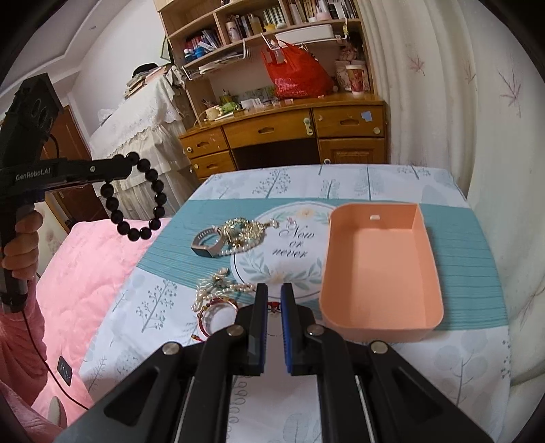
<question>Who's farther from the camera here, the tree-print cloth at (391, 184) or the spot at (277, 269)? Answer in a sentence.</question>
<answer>It's the tree-print cloth at (391, 184).</answer>
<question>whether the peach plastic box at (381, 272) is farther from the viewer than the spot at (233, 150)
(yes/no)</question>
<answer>No</answer>
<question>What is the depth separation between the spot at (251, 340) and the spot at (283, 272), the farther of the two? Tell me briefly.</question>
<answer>Something like 211 millimeters.</answer>
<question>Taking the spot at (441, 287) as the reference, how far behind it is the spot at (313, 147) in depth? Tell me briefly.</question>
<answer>Roughly 915 millimeters farther from the camera.</answer>
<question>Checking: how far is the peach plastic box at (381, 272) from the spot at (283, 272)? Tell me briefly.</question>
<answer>133 millimeters</answer>
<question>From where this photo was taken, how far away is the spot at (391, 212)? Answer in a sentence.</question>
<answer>It's roughly 261 millimeters from the lens.</answer>
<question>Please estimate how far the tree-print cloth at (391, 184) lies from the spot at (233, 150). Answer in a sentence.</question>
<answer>They're about 974 millimeters apart.</answer>
